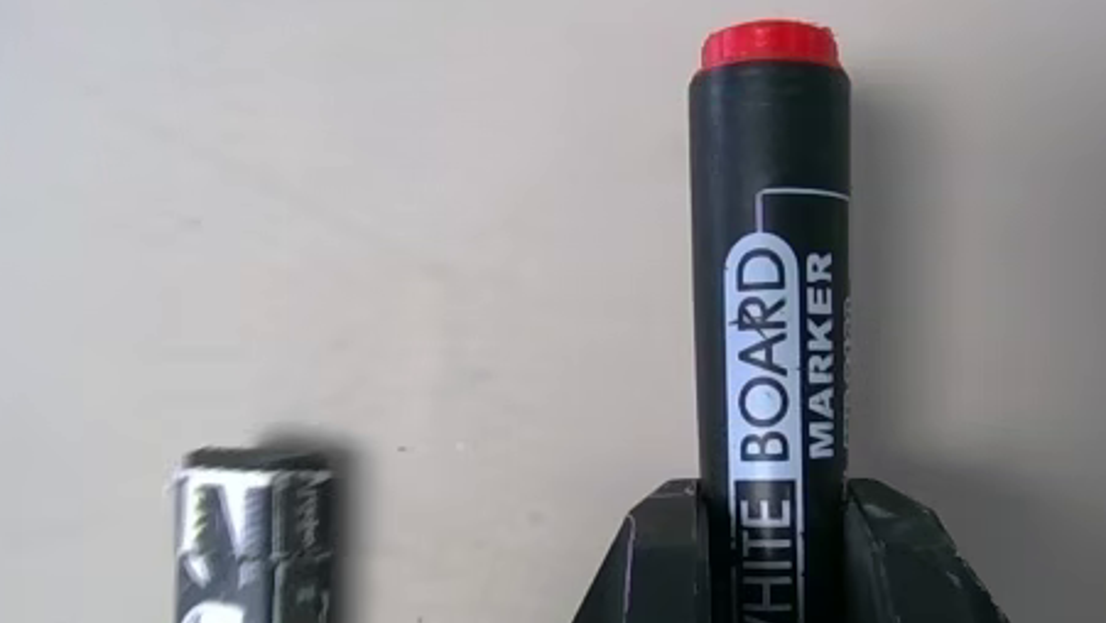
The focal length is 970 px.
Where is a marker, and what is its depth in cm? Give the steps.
Pixel: (768, 91)
Edges: (703, 470), (845, 469)
Apparent size = √((845 - 703)² + (470 - 469)²) = 142 px
Real size ≈ 1.6 cm
Depth = focal length · real size / apparent size = 970 · 1.6 / 142 = 10.9 cm
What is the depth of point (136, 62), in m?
0.149
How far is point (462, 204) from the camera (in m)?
0.141
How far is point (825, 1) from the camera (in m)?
0.137
